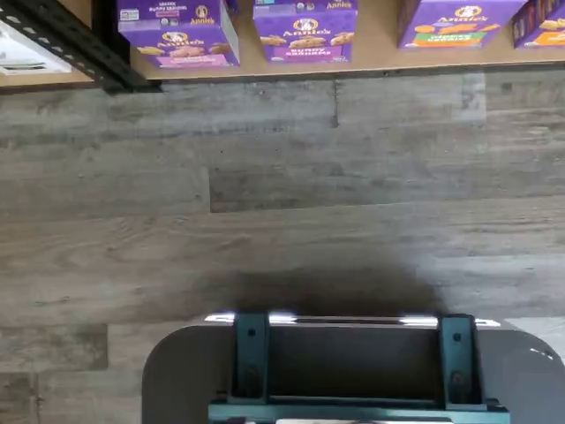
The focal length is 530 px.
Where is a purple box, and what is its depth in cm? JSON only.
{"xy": [312, 31], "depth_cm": 75.4}
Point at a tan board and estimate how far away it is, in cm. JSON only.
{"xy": [375, 52], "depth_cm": 89.4}
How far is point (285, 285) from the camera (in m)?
0.962
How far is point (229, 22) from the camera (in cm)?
79.9
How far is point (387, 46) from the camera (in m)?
0.893
